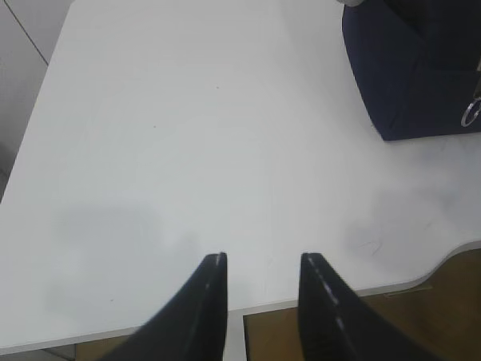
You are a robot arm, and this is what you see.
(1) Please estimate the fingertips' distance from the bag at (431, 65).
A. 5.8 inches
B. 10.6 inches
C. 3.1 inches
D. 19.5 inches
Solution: B. 10.6 inches
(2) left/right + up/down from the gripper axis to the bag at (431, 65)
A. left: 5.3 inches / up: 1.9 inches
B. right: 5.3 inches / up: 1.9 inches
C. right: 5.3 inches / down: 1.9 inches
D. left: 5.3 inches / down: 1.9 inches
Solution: B. right: 5.3 inches / up: 1.9 inches
